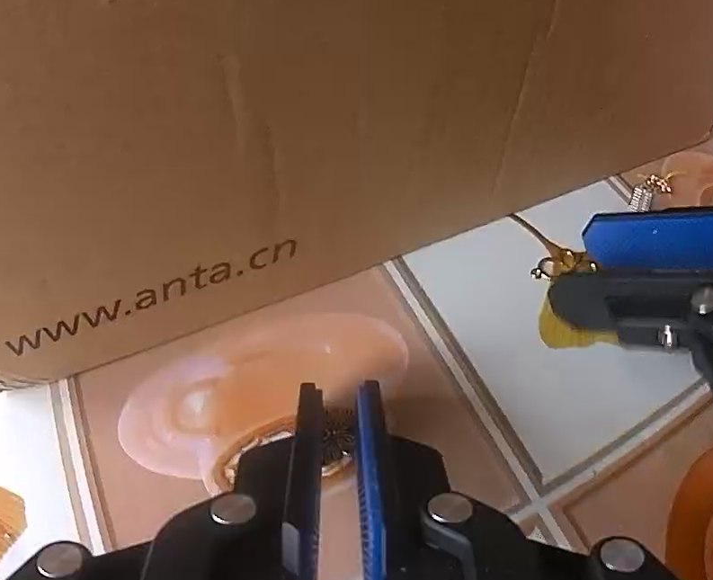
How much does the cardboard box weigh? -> I can't tell its weight from a photo.
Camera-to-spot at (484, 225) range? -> 0.169 metres
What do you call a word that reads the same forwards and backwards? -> A palindrome
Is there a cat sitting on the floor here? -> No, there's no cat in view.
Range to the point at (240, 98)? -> 0.094 metres
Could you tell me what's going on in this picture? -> Black gripper jaws, with blue on their inner faces, point toward a brown cardboard box on a patterned tile floor, with part of another blue and black gripper at the right.
